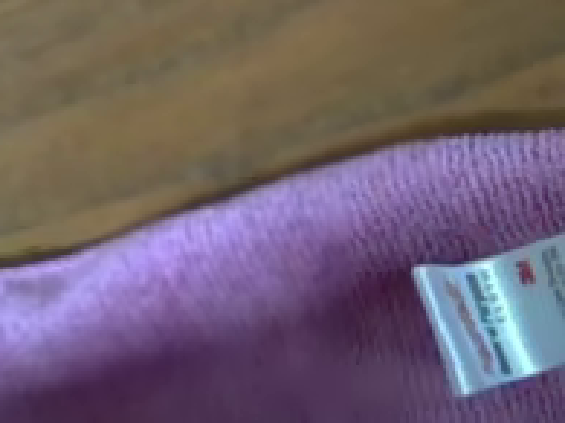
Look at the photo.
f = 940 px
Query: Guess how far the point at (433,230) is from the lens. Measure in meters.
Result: 0.159 m
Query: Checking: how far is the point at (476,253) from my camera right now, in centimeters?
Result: 15.5 cm
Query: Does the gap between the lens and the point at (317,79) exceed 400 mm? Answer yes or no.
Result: No
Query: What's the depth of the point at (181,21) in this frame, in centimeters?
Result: 20.1 cm
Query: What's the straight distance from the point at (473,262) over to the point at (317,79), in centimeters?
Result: 5.1 cm
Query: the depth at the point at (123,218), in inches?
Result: 7.8 in
